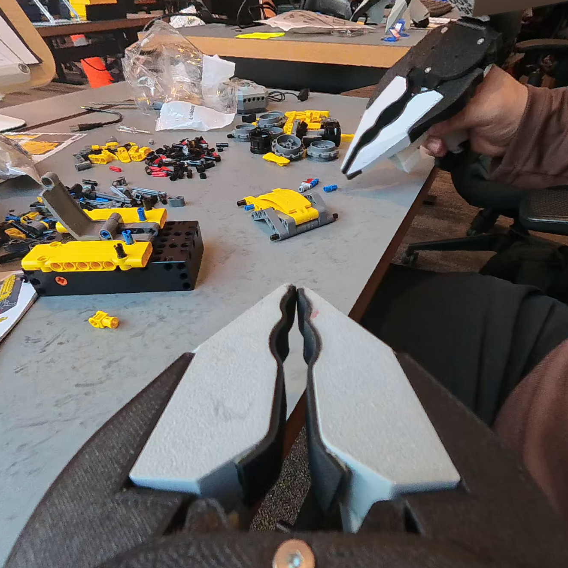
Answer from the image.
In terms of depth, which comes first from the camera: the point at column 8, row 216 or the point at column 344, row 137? point at column 8, row 216
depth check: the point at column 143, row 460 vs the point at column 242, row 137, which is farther point at column 242, row 137
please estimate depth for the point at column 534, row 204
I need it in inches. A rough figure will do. 14
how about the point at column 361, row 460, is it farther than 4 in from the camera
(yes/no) no
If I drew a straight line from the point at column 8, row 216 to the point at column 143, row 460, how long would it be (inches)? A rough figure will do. 14
